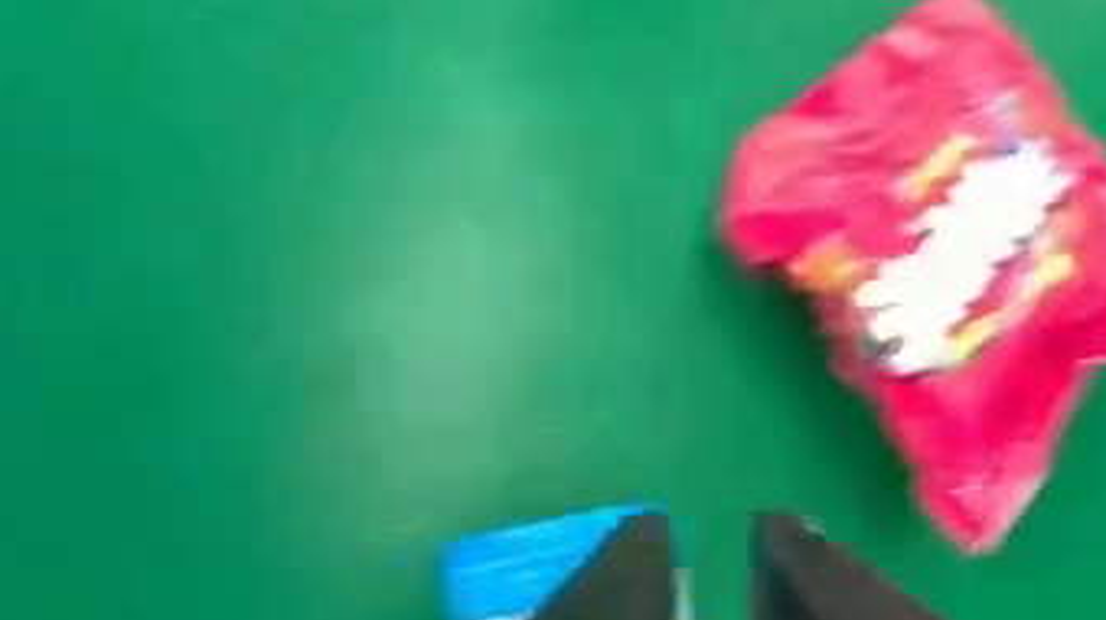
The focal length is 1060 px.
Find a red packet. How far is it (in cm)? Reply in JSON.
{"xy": [990, 262], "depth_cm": 16.8}
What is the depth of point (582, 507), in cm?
15.2
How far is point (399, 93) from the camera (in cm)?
15.3
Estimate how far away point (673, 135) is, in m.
0.167
